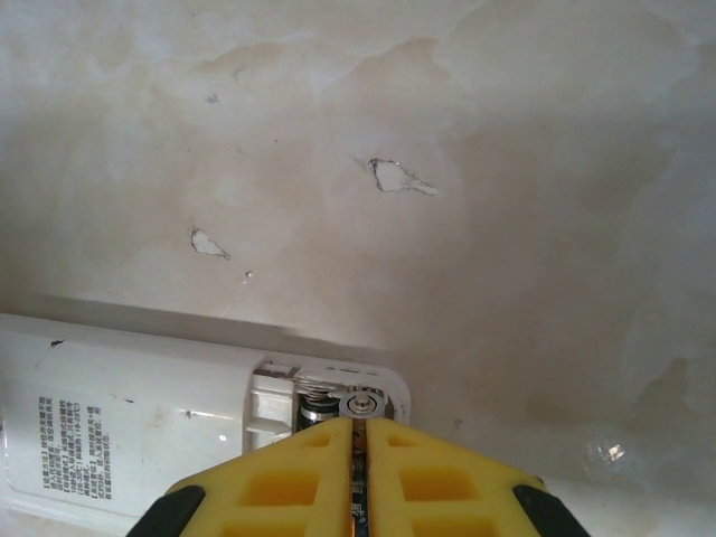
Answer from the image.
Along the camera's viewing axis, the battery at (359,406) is 96 mm out.
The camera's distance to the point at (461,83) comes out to 96 mm.
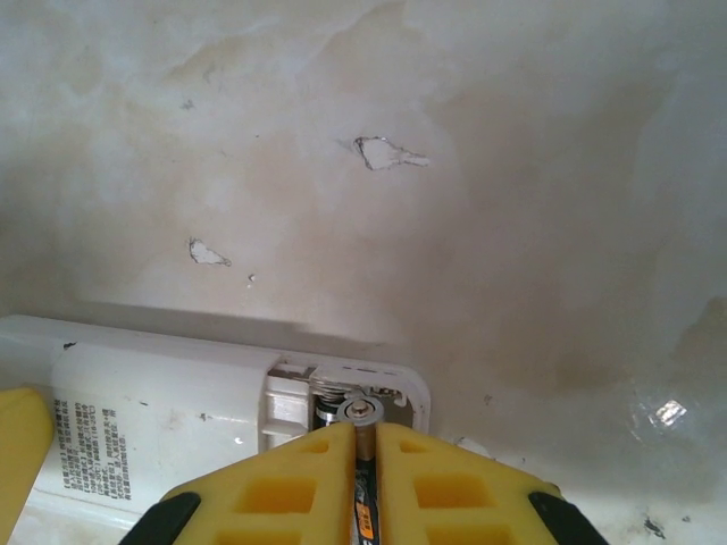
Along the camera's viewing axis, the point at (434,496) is 71 mm out.
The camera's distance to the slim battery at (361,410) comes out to 95 mm.
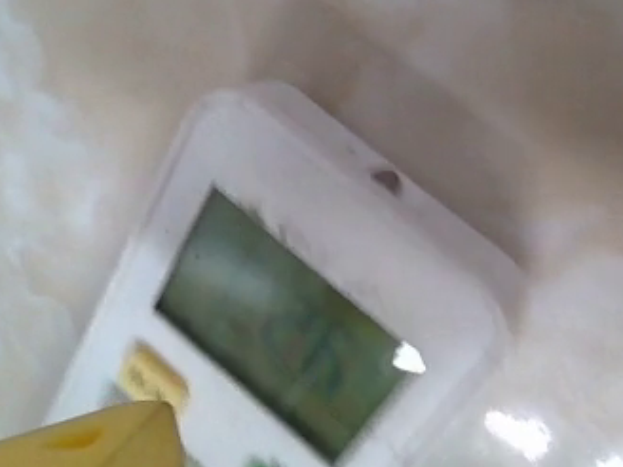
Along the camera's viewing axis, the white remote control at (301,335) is 108 mm out.
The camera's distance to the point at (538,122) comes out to 95 mm.
